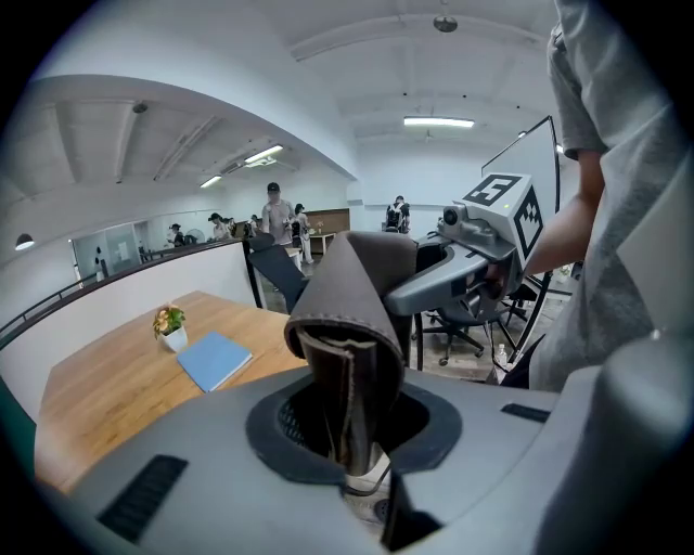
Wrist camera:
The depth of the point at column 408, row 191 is 353.2 cm.
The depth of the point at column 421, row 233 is 371.3 cm.
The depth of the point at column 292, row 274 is 144.4 cm.
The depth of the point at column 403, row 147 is 323.0 cm.
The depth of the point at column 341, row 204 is 426.9 cm.
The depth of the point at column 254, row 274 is 137.6 cm.
